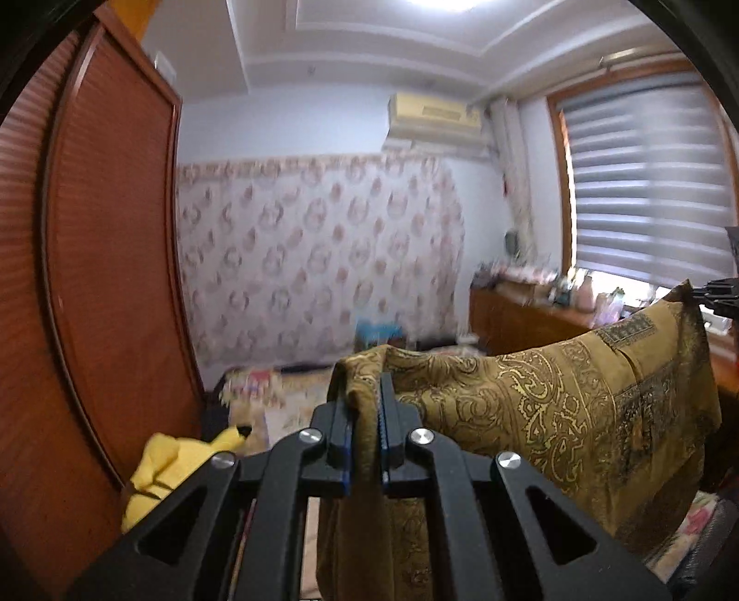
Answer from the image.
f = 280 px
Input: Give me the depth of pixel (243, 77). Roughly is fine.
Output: 1.5 m, roughly.
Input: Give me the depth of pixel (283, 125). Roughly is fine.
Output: 1.8 m, roughly.
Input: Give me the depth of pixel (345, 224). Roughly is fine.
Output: 2.1 m, roughly.
